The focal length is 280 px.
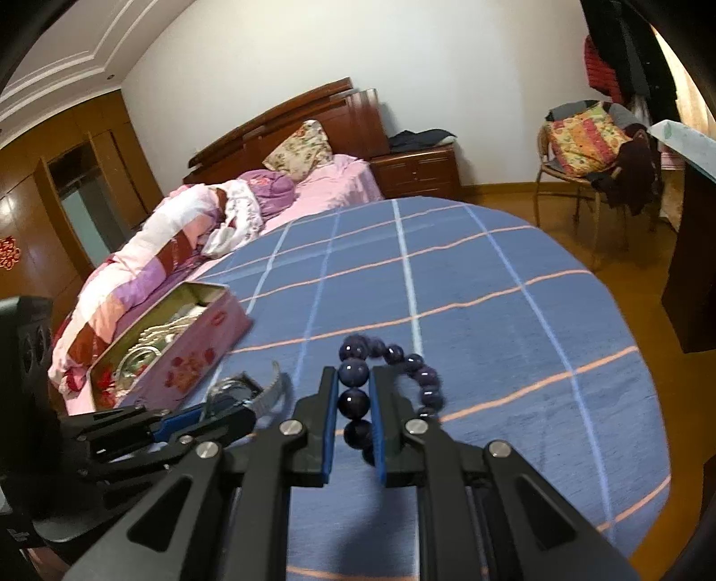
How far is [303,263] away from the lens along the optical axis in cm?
34.2

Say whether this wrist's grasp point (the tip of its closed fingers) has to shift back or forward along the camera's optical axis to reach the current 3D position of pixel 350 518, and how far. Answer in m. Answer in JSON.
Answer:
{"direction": "back", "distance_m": 0.022}

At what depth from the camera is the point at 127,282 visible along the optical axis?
2.521ft

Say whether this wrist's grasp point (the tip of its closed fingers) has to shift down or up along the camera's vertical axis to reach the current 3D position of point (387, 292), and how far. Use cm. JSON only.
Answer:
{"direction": "up", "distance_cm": 4.9}

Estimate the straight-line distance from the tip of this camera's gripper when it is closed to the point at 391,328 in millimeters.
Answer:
87

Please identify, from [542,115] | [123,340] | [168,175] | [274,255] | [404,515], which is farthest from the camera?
[168,175]

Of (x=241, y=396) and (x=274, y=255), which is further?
(x=274, y=255)

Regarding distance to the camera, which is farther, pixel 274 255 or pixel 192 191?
pixel 192 191

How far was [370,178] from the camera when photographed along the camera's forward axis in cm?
150.0

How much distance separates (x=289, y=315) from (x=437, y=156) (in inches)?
59.18

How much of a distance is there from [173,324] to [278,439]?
307 millimetres

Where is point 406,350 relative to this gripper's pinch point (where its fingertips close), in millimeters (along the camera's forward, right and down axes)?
(57, 38, -6)

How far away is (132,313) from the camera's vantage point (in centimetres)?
79.4

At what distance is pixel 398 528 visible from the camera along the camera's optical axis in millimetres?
96

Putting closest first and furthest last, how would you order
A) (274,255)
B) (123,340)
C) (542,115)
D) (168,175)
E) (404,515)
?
(404,515)
(123,340)
(274,255)
(542,115)
(168,175)

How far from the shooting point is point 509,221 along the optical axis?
254 millimetres

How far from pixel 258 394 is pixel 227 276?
28.1 centimetres

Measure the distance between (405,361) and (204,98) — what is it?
2.814 metres

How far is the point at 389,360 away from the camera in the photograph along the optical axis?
0.157m

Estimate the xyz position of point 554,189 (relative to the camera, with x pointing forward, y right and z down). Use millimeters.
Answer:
(1458, 1498, -849)

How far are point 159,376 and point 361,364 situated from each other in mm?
195

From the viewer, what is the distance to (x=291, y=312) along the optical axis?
272 millimetres

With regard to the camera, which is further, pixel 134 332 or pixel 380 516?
pixel 134 332

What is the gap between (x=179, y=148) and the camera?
2.116m

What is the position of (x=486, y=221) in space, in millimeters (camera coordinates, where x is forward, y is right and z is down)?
(267, 152, -93)

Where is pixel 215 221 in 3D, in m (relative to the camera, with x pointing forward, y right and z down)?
(1.057, -0.579, -0.365)

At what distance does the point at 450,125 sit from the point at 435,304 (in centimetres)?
189.2
